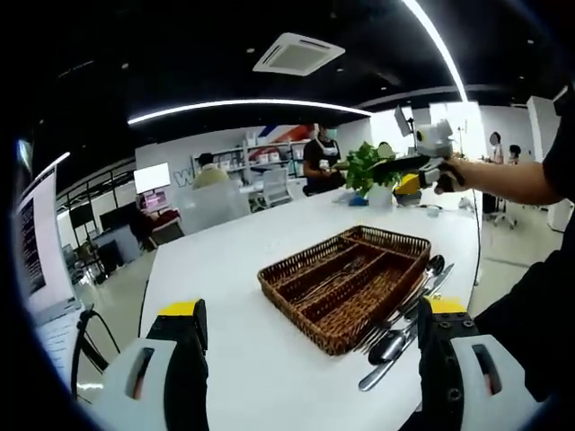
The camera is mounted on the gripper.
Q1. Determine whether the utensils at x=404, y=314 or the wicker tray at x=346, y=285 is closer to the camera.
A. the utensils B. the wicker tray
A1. A.

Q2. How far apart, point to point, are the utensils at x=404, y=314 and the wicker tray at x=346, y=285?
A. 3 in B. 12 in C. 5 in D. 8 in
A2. C.

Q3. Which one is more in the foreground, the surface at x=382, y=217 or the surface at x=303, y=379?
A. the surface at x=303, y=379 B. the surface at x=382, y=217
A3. A.

